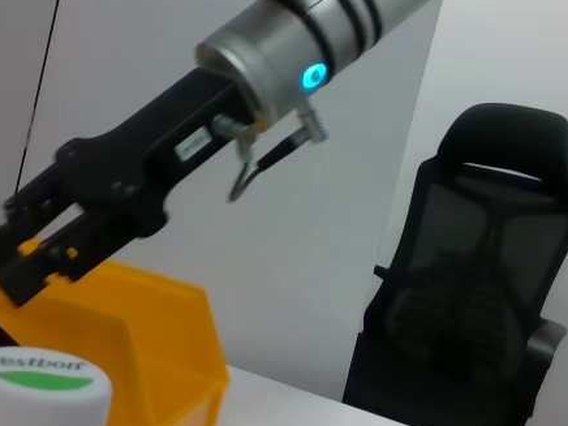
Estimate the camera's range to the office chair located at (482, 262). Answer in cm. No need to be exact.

233 centimeters

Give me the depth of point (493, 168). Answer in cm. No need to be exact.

239 centimeters

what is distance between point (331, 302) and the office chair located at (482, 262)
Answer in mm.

1572 millimeters

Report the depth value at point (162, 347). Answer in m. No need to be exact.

0.58 meters

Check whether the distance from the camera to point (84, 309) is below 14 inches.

No

